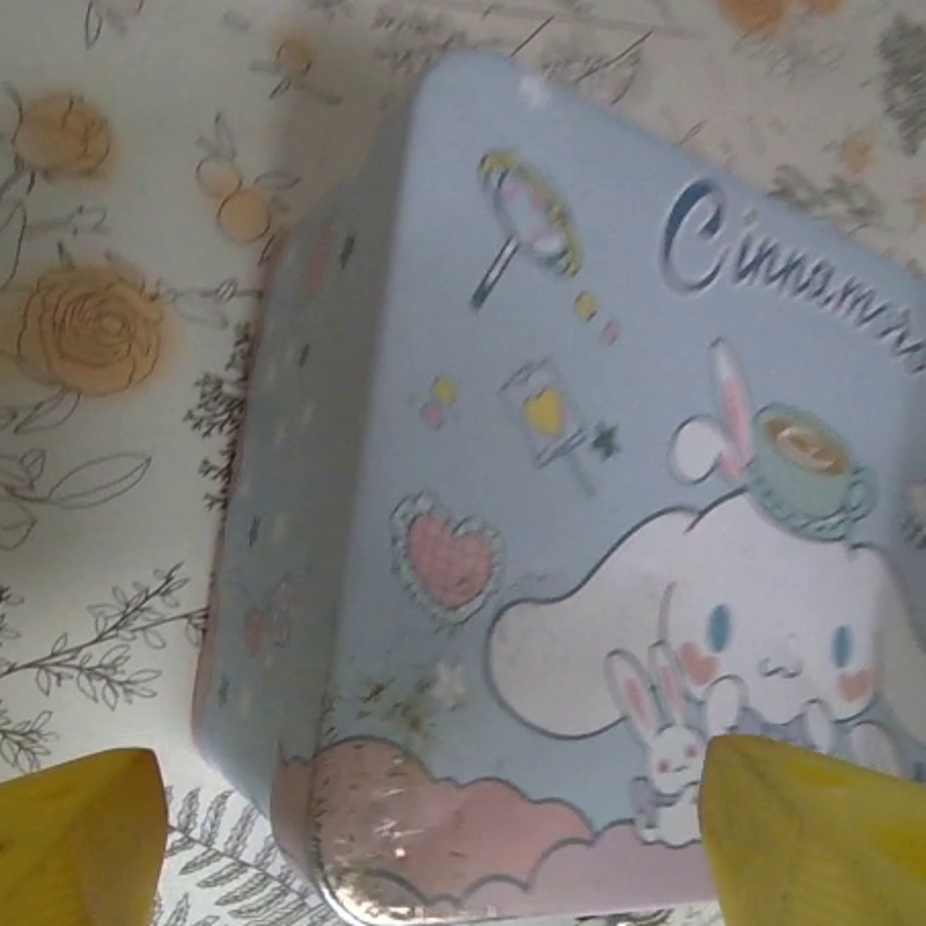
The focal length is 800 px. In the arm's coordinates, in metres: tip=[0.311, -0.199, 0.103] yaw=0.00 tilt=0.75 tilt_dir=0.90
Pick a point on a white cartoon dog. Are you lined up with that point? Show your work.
White cartoon dog: at (657, 604)
Spot straight below the gripper: (378, 760)
Error right in the picture ≈ 0.051 m
Error up in the picture ≈ 0.019 m
Picture right, in the arm's axes = (cos(yaw), sin(yaw)) = (cos(0.00), sin(0.00)) = (1.000, 0.000)
Picture up, in the arm's axes = (-sin(yaw), cos(yaw)) = (0.000, 1.000)
Move = error right × picture right + error up × picture up = 0.051 × (1.000, 0.000) + 0.019 × (0.000, 1.000) = (0.051, 0.019) m
New position = tip + move = (0.311, -0.199) + (0.051, 0.019) = (0.362, -0.180) m
Length of the move = √(0.051² + 0.019²) = 0.054 m
Lined up (within 0.02 m)? 0.054 ≥ 0.02, so no
